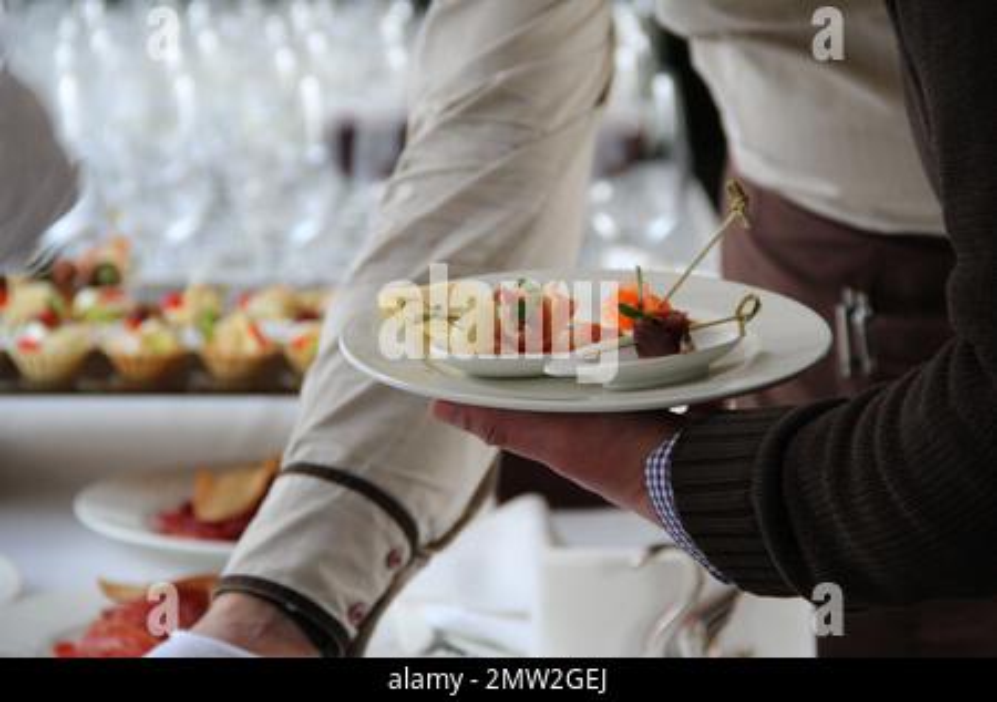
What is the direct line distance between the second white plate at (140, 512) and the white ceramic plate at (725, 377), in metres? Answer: approx 0.845 metres
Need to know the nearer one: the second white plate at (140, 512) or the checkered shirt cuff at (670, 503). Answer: The closer one is the checkered shirt cuff.
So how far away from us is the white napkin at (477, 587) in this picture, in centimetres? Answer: Around 193.6 centimetres.
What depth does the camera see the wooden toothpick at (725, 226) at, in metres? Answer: Estimated at 1.343 metres.
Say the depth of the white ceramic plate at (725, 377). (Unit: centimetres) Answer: I'd estimate 134.5 centimetres.
